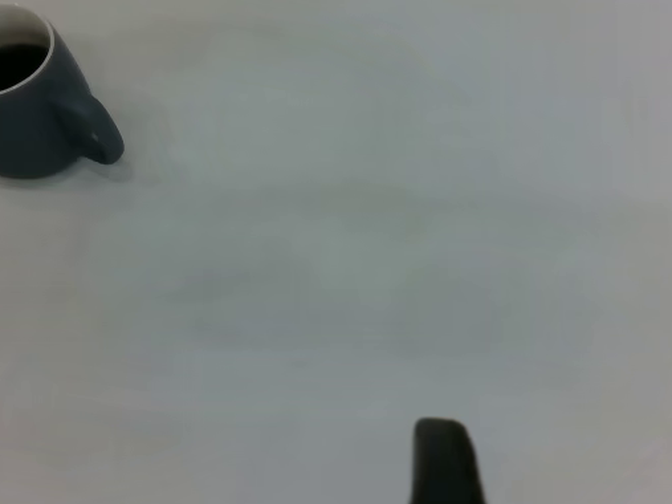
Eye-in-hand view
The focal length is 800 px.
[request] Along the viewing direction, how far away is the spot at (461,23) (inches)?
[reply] Estimated at 25.8 in.
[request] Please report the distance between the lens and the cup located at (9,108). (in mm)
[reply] That's 498 mm.
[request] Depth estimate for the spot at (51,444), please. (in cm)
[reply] Maybe 47.9 cm.
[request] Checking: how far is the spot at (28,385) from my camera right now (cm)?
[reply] Depth: 49.7 cm.
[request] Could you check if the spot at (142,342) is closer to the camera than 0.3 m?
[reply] no
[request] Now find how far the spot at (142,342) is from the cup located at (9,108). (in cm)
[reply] Somewhere around 16.7 cm.
